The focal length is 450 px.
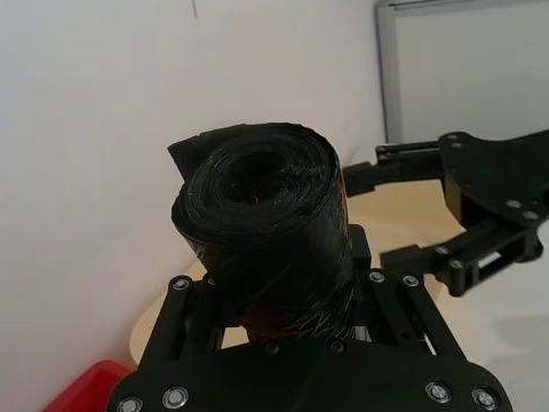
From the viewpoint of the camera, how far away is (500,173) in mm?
224

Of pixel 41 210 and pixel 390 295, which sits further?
pixel 41 210

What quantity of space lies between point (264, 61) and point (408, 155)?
35.2 centimetres

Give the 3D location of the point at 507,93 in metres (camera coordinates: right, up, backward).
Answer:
(0.388, 0.188, -0.741)

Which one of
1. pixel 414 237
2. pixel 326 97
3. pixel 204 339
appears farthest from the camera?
pixel 326 97

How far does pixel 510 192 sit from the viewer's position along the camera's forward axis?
0.212 meters

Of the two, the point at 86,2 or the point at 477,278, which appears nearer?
the point at 477,278

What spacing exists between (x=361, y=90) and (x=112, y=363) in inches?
24.72

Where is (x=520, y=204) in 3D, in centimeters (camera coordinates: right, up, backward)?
(11.4, 0.1, -20.5)

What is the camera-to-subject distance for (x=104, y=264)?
0.415 m

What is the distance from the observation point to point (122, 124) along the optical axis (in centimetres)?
41.0

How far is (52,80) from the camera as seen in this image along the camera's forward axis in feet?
1.139

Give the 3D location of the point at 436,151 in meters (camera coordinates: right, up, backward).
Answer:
(0.091, 0.031, -0.251)

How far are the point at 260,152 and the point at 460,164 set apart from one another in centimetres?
13.8

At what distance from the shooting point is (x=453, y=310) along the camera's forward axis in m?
0.531

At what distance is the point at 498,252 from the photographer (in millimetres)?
206

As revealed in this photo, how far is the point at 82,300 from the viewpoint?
15.71 inches

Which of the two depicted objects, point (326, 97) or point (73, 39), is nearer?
point (73, 39)

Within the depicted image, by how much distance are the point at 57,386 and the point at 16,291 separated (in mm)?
97

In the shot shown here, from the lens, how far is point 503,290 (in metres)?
0.541

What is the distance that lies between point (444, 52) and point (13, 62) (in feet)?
2.175

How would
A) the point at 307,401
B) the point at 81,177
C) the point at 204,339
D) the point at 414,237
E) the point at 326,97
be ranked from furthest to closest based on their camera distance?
the point at 326,97 → the point at 414,237 → the point at 81,177 → the point at 204,339 → the point at 307,401

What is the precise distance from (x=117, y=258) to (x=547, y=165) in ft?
1.176
